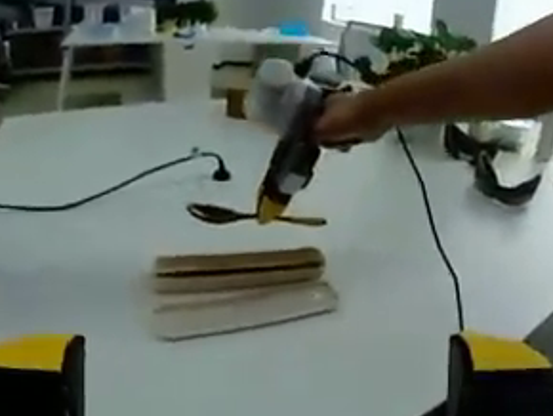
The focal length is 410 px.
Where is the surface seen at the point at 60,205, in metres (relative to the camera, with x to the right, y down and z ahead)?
(-0.398, 0.005, 0.670)

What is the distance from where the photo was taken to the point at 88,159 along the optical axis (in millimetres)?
850

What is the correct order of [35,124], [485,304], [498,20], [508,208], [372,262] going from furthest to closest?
[498,20] → [35,124] → [508,208] → [372,262] → [485,304]

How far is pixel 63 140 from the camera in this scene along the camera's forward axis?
3.051 ft

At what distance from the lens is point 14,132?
0.95 m

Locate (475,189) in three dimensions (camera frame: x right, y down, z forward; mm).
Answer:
(476, -33, 885)

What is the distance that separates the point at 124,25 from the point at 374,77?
116.47 inches

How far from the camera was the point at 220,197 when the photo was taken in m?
0.76

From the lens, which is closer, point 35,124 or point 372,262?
point 372,262

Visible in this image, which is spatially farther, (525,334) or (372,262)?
(372,262)

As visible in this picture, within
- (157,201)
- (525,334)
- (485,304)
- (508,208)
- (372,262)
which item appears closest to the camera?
(525,334)

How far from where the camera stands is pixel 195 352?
0.44 metres

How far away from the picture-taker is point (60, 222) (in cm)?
62.6

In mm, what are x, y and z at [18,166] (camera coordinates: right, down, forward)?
(-587, -75, 780)

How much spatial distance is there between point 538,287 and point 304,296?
0.40 m

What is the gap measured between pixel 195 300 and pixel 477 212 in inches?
23.76

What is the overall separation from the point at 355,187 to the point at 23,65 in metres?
5.47

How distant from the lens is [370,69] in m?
1.12

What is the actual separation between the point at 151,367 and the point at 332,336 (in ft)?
0.71

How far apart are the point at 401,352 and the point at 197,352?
24.1 cm

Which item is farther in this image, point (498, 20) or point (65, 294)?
point (498, 20)

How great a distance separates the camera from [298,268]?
569 millimetres

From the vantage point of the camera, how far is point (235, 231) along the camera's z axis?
662mm
